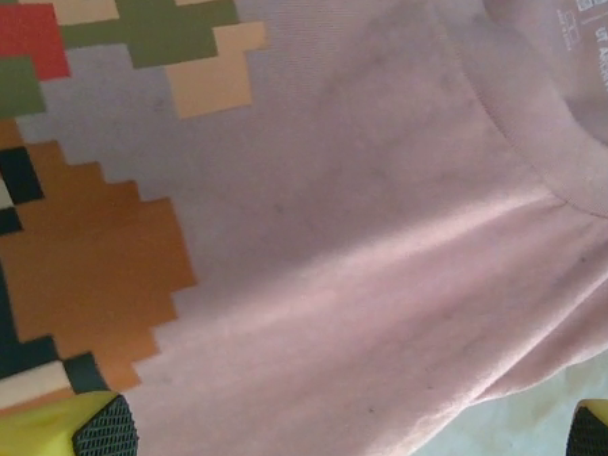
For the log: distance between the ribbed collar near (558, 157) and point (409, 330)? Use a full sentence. The direct distance between the ribbed collar near (558, 157) and point (409, 330) works out to 83 mm.
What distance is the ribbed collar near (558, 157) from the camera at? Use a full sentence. The ribbed collar near (558, 157) appears at a camera distance of 186 mm.
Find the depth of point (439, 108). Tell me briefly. The camera's distance to point (439, 108) comes out to 176 mm.
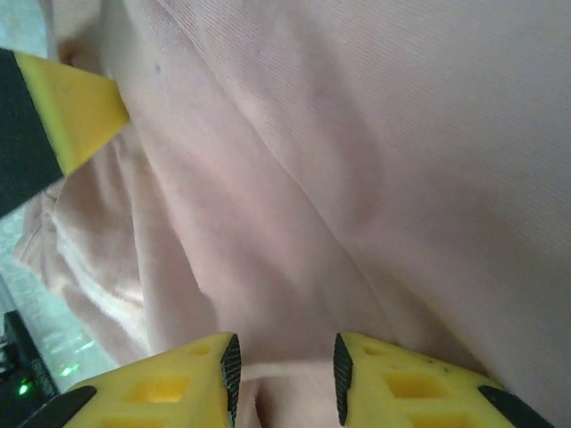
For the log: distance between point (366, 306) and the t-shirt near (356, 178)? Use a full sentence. The direct distance between point (366, 306) and the t-shirt near (356, 178) works out to 32 mm.
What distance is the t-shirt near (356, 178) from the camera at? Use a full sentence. The t-shirt near (356, 178) appears at a camera distance of 79 mm.
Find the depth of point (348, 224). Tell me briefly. The camera's distance to point (348, 224) comes out to 83 mm.
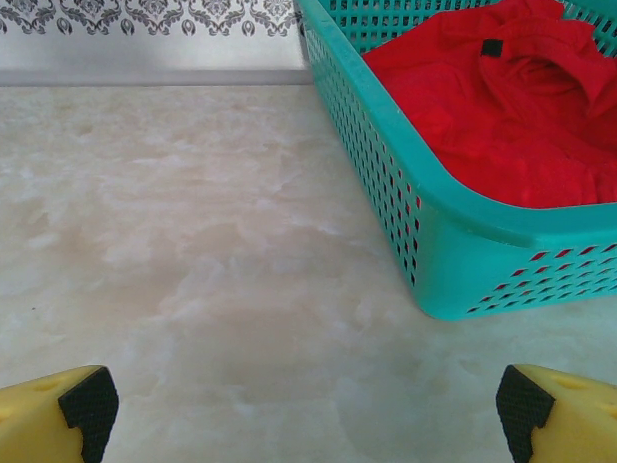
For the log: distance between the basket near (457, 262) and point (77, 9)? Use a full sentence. The direct distance between the basket near (457, 262) and point (77, 9) works out to 419 mm.
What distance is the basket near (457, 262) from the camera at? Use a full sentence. The basket near (457, 262) appears at a camera distance of 153 mm.
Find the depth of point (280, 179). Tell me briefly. The camera's distance to point (280, 179) comes out to 290 mm.
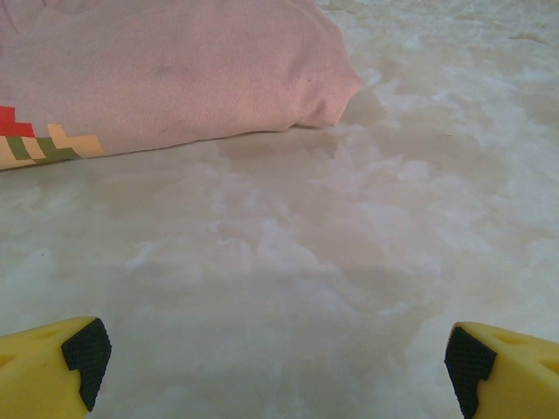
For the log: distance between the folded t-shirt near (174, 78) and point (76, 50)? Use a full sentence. The direct distance between the folded t-shirt near (174, 78) and point (76, 50) works out to 55 mm.
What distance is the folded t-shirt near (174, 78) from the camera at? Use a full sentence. The folded t-shirt near (174, 78) appears at a camera distance of 169 mm.
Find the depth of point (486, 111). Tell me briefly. The camera's distance to point (486, 111) comes out to 226 mm.
